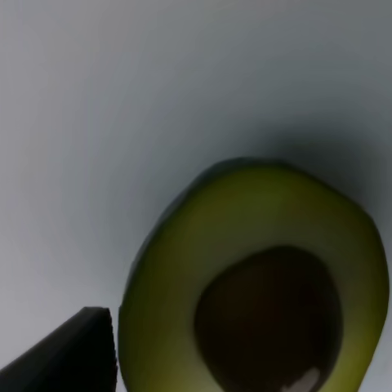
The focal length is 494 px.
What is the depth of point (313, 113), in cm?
14.1
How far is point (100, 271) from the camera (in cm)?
15.3
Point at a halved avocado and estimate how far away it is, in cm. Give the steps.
Pixel: (256, 286)
Edge pixels: (131, 275), (387, 275)
Size in pixels = 387 - 131 = 256 px
Actual size ~ 5.9 cm
Depth = focal length * actual size / size in pixels = 494 * 5.9 / 256 = 11.4 cm
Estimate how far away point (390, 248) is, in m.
0.154
